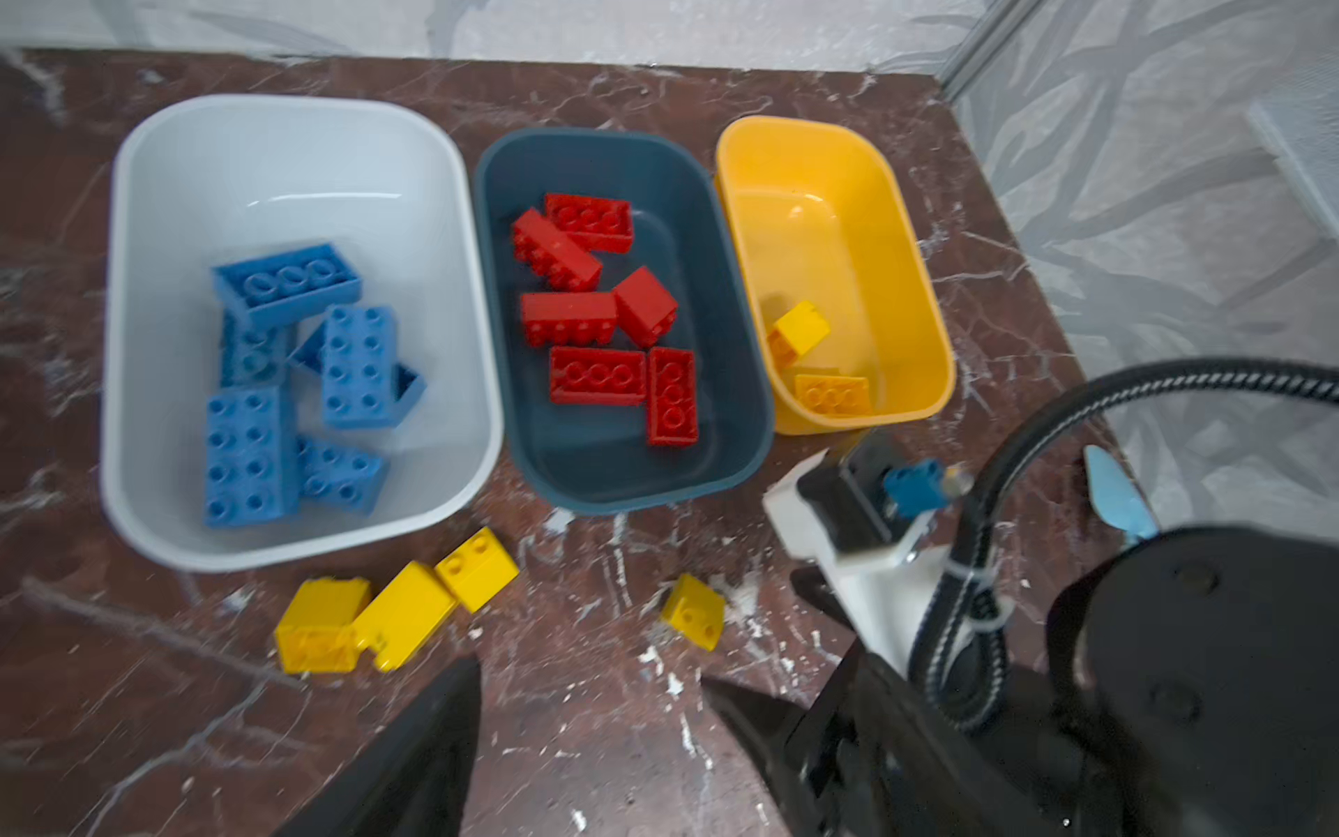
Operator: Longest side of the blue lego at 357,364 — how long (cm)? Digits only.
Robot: 6.4
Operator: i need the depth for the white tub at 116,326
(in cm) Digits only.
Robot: 21.3
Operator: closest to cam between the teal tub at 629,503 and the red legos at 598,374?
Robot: teal tub
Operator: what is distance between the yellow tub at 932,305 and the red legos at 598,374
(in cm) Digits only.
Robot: 27.0
